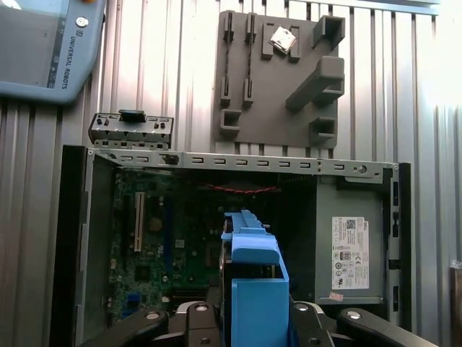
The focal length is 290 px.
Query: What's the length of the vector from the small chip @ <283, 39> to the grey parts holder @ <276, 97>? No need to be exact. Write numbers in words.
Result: Ten centimetres.
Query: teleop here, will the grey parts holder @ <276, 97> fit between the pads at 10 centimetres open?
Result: No.
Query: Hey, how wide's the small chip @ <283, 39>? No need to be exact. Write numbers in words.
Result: Three centimetres.
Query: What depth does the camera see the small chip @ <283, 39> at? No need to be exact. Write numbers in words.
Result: Forty-six centimetres.
